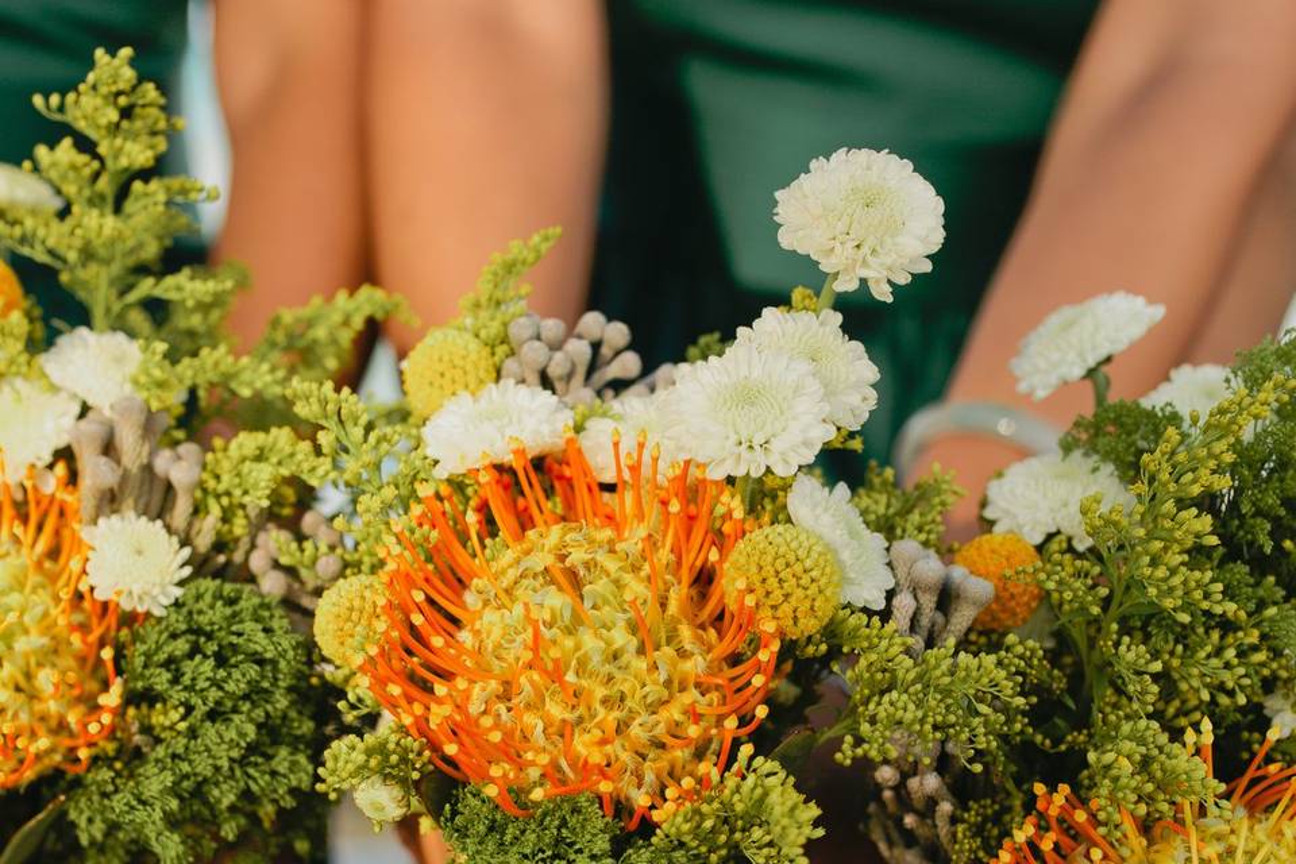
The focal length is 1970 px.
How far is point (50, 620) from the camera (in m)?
0.56
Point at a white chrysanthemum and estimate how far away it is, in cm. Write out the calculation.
Location: (863, 219)
Edge pixels: (774, 197), (944, 239)
Apparent size = √((944 − 774)² + (239 − 197)²) = 175 px
Actual size ≈ 4.4 cm
Distance = focal length × actual size ÷ apparent size = 1970 × 4.4 ÷ 175 = 49.5 cm
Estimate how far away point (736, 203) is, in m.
0.86
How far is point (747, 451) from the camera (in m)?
0.49
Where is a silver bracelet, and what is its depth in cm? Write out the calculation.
Location: (974, 424)
Edge pixels: (897, 436), (1060, 429)
Apparent size = √((1060 − 897)² + (436 − 429)²) = 163 px
Actual size ≈ 6.0 cm
Distance = focal length × actual size ÷ apparent size = 1970 × 6.0 ÷ 163 = 72.5 cm
